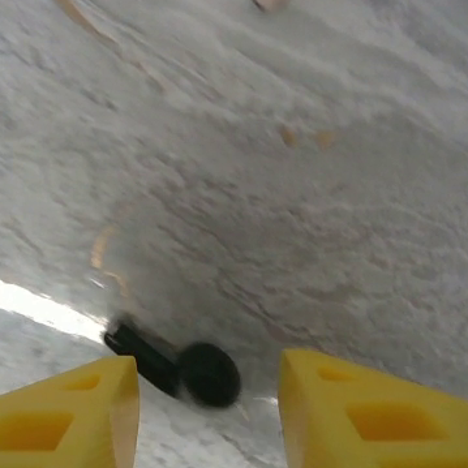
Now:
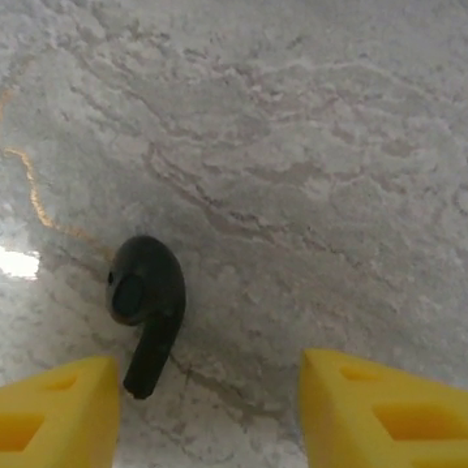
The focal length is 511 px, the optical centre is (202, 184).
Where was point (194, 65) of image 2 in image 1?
[255, 208]
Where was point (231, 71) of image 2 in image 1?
[285, 212]
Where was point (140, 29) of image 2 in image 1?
[212, 180]
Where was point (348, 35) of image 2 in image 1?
[380, 183]
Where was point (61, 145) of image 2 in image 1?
[150, 270]
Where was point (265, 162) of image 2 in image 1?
[313, 284]
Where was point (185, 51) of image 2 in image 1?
[248, 197]
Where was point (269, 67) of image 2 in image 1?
[315, 209]
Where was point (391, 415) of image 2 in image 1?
on the gripper
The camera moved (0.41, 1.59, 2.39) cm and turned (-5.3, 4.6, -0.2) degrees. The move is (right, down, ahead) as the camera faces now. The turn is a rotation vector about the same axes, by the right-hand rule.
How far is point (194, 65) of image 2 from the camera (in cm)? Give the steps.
Same point in image 1: (255, 208)
Lens distortion: small
Corrected for the turn = (255, 208) rotated by (5.3, -4.6, 0.2) degrees = (214, 161)
Disparity in y = 161 − 65 = 96 px
Pixels from centre = 161 − 184 = -23 px
Depth = (focal length × move down − pixels from centre × move ahead) ÷ disparity = (511 × 1.59 − (-23) × 2.39) ÷ 96 = (812.49 − (-54.97)) ÷ 96 = 867.46 ÷ 96 = 9.0 cm
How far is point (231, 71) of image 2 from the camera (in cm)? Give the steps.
Same point in image 1: (285, 212)
Lens distortion: small
Corrected for the turn = (285, 212) rotated by (5.3, -4.6, 0.2) degrees = (243, 165)
Disparity in y = 165 − 71 = 94 px
Pixels from centre = 165 − 184 = -19 px
Depth = (focal length × move down − pixels from centre × move ahead) ÷ disparity = (511 × 1.59 − (-19) × 2.39) ÷ 94 = (812.49 − (-45.41)) ÷ 94 = 857.9 ÷ 94 = 9.1 cm
